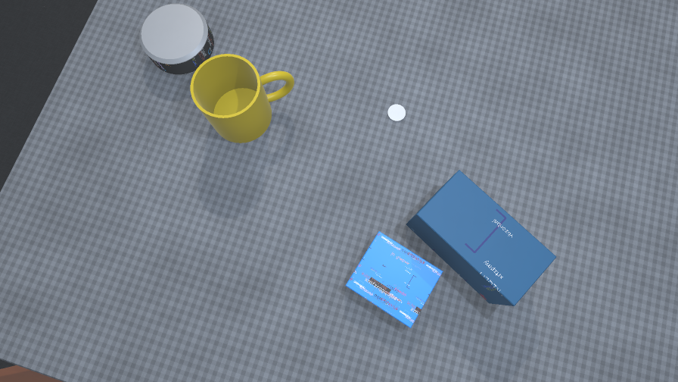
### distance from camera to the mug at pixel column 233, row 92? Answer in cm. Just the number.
52.9

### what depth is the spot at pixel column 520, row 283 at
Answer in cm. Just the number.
41.0

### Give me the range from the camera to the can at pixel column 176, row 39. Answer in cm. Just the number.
51.2

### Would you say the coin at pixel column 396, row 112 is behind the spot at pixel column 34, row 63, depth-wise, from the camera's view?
no

